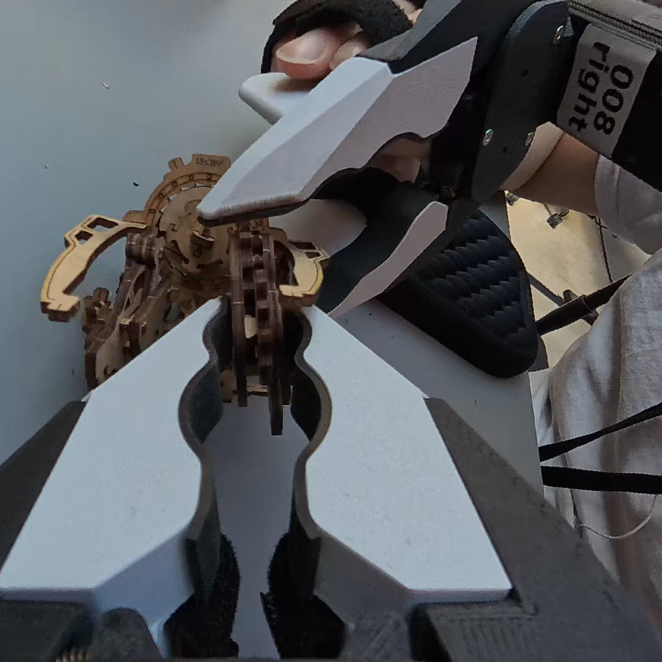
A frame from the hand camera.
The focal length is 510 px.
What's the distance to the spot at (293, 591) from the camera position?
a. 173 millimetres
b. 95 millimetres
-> a
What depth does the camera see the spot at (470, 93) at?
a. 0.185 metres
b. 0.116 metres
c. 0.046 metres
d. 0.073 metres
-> a
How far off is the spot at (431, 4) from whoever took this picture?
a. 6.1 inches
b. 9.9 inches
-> a
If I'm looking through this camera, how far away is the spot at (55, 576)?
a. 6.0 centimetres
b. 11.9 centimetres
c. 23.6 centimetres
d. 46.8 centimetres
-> a
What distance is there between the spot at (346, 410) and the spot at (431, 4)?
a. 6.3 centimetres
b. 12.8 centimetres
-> b
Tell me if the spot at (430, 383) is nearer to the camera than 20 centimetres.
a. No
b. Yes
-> a
